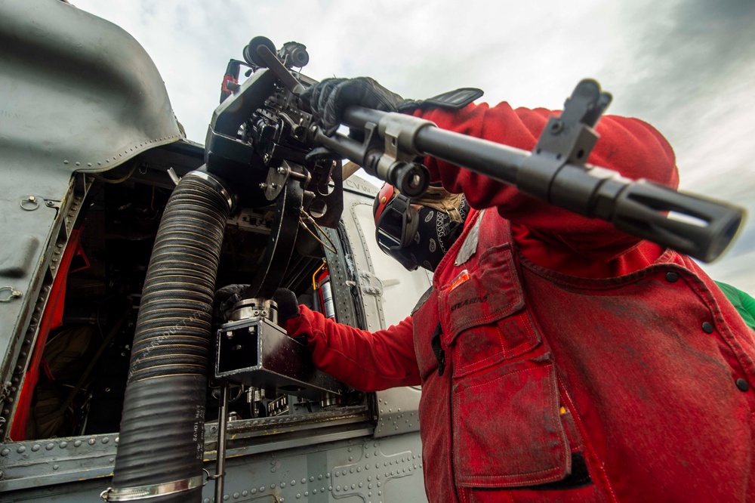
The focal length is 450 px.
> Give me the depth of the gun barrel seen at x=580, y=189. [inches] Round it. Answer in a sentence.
In camera coordinates, the gun barrel seen at x=580, y=189 has a depth of 20 in.
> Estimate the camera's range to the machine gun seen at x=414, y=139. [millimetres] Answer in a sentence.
Relative to the camera, the machine gun seen at x=414, y=139 sits at a depth of 697 mm.
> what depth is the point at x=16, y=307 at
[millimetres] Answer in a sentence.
From where the picture was taken, the point at x=16, y=307 is about 1007 mm away.
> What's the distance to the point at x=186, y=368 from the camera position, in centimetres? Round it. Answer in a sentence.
The camera sees the point at x=186, y=368 at a depth of 96 cm.
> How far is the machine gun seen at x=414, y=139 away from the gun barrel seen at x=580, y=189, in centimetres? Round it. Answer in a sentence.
The machine gun seen at x=414, y=139 and the gun barrel seen at x=580, y=189 are 28 cm apart.
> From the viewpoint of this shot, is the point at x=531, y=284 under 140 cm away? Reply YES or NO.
YES
